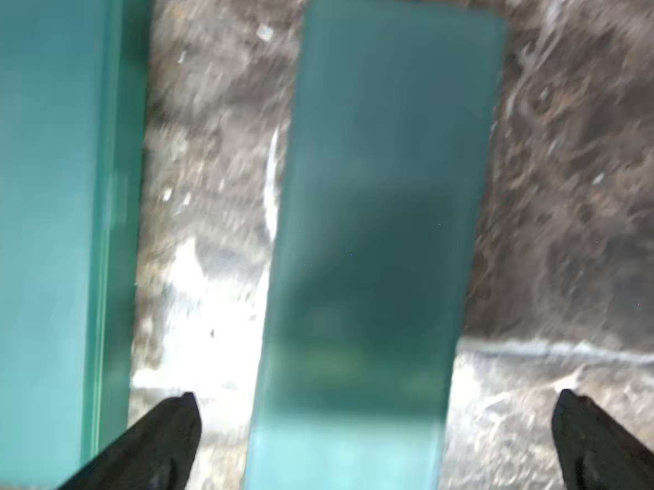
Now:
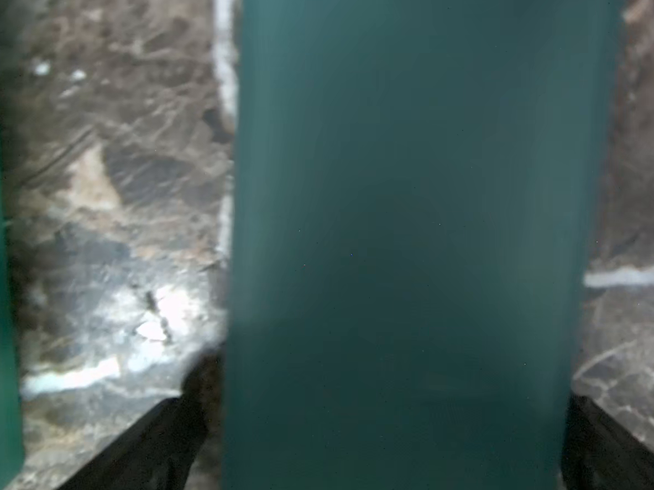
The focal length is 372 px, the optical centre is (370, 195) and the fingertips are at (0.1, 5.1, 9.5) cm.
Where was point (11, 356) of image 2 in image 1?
[128, 360]
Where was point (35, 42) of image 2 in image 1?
[164, 182]
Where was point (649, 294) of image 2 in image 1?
[527, 360]
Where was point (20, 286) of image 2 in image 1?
[137, 320]
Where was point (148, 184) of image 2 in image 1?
[219, 265]
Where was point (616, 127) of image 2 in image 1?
[505, 251]
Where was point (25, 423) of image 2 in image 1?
[130, 403]
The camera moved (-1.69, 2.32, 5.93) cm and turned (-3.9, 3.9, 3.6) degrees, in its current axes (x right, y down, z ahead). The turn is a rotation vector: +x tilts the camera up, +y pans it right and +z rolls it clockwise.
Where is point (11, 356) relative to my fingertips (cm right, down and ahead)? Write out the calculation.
Match in image 1: (128, 360)
Lens distortion: small
With the camera's turn undone = (128, 360) rotated by (3.9, -3.9, -3.6) degrees = (109, 353)
Disparity in x = 109 - 11 = 98 px
Pixels from centre = 109 - 370 = -261 px
Depth = (focal length * move right - pixels from centre * move ahead) / disparity = (372 * (-1.69) - (-261) * 5.93) / 98 = (-628.68 - (-1547.73)) / 98 = 919.05 / 98 = 9.4 cm
Right of the camera ~ -9.1 cm
Down from the camera ~ 3.8 cm
From the fingertips = (right, down, depth) - fingertips = (-9.1, 3.8, 9.4) - (0.1, 5.1, 9.5) = (-9.2, -1.3, -0.1) cm
Between the fingers? no
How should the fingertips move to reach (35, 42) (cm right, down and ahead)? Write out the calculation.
Match in image 1: (164, 182)
Lens distortion: small
With the camera's turn undone = (164, 182) rotated by (3.9, -3.9, -3.6) degrees = (127, 170)
Disparity in y = 170 - 42 = 128 px
Pixels from centre = 170 - 195 = -25 px
Depth = (focal length * move down - pixels from centre * move ahead) / disparity = (372 * 2.32 - (-25) * 5.93) / 128 = (863.04 - (-148.25)) / 128 = 1011.29 / 128 = 7.9 cm
Right of the camera ~ -7.1 cm
Down from the camera ~ -3.0 cm
From the fingertips = (right, down, depth) - fingertips = (-7.1, -3.0, 7.9) - (0.1, 5.1, 9.5) = (-7.2, -8.1, -1.6) cm
Between the fingers? no
